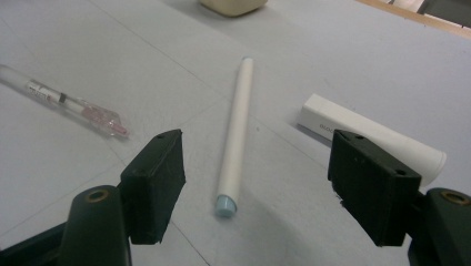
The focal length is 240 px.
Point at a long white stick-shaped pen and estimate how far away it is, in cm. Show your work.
Location: (236, 139)
Opposite edges: (226, 136), (246, 139)
Size in the image = √((246 − 226)² + (139 − 136)²) = 20 px
True size ≈ 1.4 cm
Distance = focal length × true size ÷ size in the image = 240 × 1.4 ÷ 20 = 16.8 cm
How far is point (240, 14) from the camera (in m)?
0.301
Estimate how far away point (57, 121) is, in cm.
17.3
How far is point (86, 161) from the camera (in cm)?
15.2
